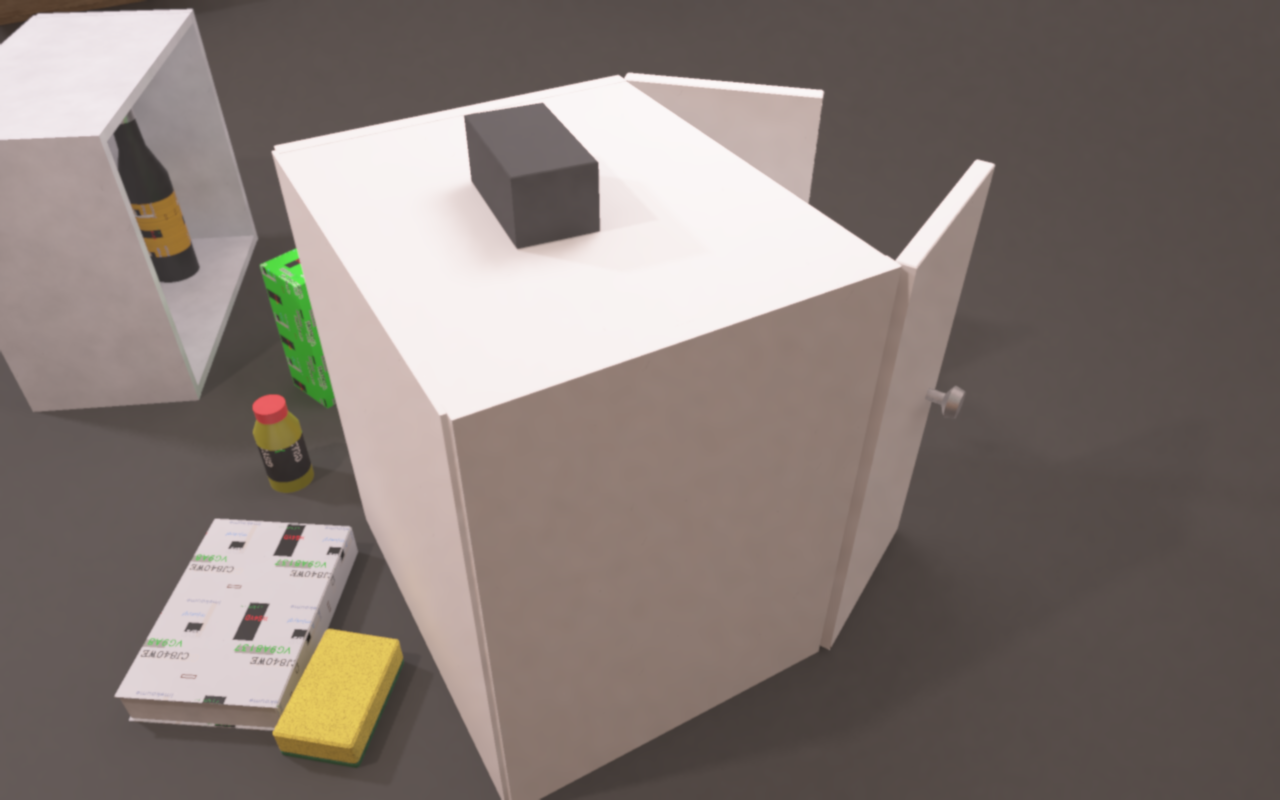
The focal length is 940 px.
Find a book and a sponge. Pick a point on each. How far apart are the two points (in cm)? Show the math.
Book: at (240, 625), depth ~ 79.7 cm
Sponge: at (340, 698), depth ~ 74.8 cm
Offset across the image ~ 11.1 cm
Depth offset = 79.7 - 74.8 = 4.9 cm
Total distance = sqrt(offset across the image**2 + depth offset**2) = sqrt(11.1**2 + 4.9**2) = 12.1 cm
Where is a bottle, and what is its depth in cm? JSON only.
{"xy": [281, 445], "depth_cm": 92.8}
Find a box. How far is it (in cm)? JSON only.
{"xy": [533, 174], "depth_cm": 55.9}
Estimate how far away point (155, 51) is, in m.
1.046
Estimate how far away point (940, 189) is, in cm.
149.8
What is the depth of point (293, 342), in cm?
104.1
